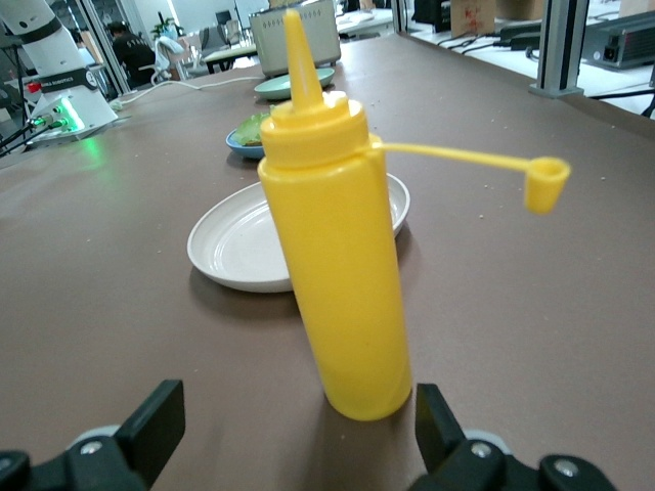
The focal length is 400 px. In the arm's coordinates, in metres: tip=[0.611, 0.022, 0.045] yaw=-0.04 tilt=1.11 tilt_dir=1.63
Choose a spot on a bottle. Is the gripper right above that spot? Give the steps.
Bottle: pixel (338, 266)
Spot straight below the gripper: (327, 449)
Error right in the image ≈ 0.025 m
Error up in the image ≈ 0.012 m
Image right, in the arm's axes = (cos(yaw), sin(yaw)) = (cos(-0.04), sin(-0.04)) = (0.999, -0.040)
Image up, in the arm's axes = (-sin(yaw), cos(yaw)) = (0.040, 0.999)
Move = error right × image right + error up × image up = 0.025 × (0.999, -0.040) + 0.012 × (0.040, 0.999) = (0.025, 0.011) m
Goal = tip + move = (0.611, 0.022) + (0.025, 0.011) = (0.636, 0.033) m
Length of the move = √(0.025² + 0.011²) = 0.027 m
Lined up (within 0.02 m)? 0.027 ≥ 0.02, so no
